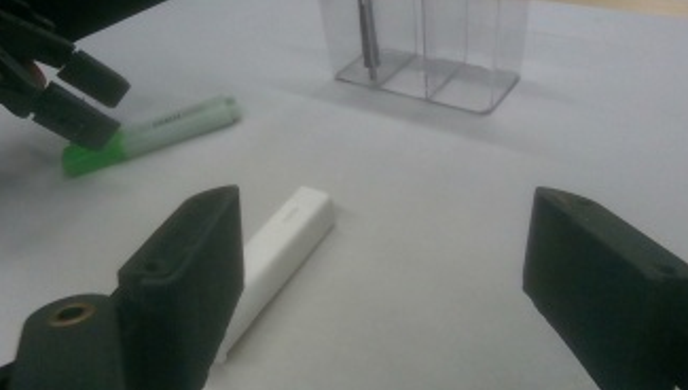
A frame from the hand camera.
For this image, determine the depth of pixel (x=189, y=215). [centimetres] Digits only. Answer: 8.4
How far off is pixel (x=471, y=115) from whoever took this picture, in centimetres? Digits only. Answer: 29.1
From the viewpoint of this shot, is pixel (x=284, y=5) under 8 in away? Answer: No
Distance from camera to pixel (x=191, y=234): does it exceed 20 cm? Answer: No
